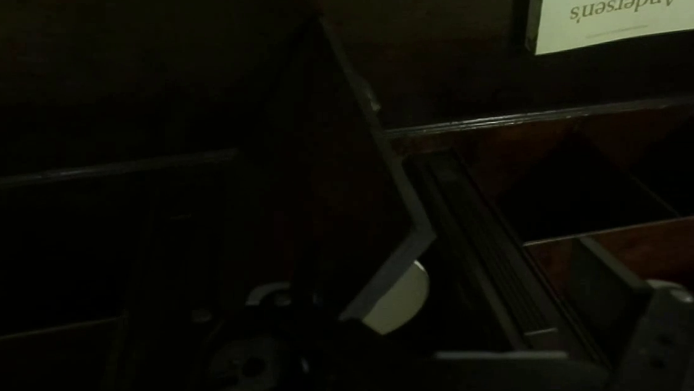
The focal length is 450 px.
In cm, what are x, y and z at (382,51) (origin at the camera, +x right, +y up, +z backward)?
(2.7, 10.6, -33.5)

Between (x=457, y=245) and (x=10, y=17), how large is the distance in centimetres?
31.1

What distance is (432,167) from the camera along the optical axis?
0.371m

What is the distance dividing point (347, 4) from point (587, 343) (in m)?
0.255

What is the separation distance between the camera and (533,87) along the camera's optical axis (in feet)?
1.230

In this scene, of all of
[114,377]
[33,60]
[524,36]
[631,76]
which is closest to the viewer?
[114,377]

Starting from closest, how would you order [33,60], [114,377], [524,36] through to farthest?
[114,377]
[33,60]
[524,36]

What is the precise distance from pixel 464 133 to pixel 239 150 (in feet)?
0.611

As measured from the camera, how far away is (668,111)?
40.5 cm

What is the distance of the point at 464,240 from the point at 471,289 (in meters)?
0.040

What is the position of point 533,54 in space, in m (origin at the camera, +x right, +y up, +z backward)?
(0.140, 0.106, -0.336)

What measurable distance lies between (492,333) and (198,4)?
0.270 metres

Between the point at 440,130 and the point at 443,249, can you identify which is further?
the point at 440,130

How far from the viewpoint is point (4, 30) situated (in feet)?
0.945

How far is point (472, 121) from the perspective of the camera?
38.3 centimetres

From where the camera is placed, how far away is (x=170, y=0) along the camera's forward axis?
0.961 ft

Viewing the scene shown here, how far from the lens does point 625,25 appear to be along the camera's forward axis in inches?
12.97

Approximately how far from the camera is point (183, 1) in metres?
0.294

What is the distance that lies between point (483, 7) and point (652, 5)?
4.80 inches

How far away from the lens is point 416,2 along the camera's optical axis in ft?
1.041

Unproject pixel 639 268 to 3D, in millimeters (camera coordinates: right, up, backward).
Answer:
(215, -54, -325)

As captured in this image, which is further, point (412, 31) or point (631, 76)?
point (631, 76)
